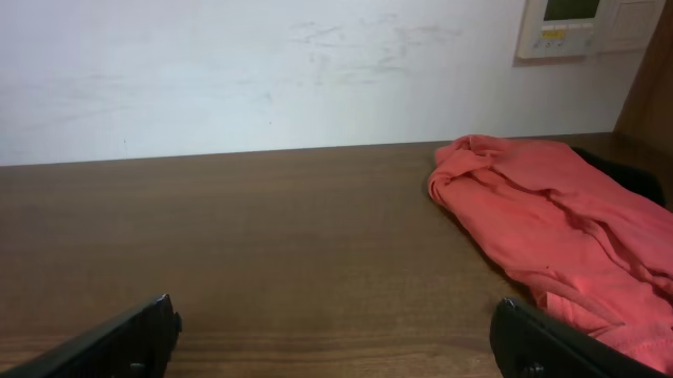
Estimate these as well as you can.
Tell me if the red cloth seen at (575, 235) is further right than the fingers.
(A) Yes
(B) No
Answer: A
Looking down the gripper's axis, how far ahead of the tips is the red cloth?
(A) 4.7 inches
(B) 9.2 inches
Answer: B
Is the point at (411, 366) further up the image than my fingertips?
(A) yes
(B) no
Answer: B
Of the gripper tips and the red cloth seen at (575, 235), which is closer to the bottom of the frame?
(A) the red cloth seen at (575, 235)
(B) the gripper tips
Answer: B
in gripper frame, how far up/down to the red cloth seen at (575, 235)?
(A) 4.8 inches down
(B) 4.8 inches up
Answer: A
